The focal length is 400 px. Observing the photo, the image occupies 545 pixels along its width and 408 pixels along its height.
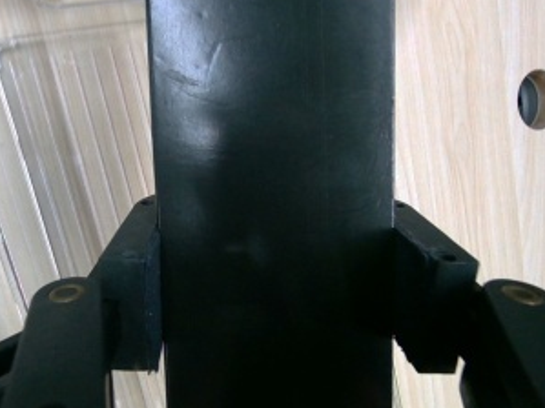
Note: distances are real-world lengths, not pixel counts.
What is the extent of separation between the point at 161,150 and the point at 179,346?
1.64 inches

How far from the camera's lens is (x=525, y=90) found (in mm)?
352

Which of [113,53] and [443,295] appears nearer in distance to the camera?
[443,295]

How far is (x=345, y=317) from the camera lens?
3.40 inches

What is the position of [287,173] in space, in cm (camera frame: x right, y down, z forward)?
(0.3, -0.6, 8.2)

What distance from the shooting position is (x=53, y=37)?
20.1 cm

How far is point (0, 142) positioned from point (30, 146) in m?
0.014

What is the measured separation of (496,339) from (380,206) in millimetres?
31

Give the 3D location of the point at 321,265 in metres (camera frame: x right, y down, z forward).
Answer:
(0.010, 0.013, 0.084)

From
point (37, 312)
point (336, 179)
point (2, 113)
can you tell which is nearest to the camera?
point (37, 312)

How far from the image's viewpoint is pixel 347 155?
8.3 cm

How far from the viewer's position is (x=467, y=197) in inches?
12.93

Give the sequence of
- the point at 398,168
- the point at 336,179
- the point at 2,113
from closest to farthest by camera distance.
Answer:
the point at 336,179 → the point at 2,113 → the point at 398,168

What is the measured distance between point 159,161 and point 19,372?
4.4cm

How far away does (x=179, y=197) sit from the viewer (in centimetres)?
8.0

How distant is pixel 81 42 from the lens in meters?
0.207

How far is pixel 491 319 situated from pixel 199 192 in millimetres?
56

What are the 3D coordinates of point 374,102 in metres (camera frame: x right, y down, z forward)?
(0.020, -0.020, 0.082)

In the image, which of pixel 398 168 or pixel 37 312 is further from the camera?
pixel 398 168

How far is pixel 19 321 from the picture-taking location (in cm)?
20.5

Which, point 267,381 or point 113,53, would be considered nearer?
point 267,381

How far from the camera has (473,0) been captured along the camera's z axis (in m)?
0.316
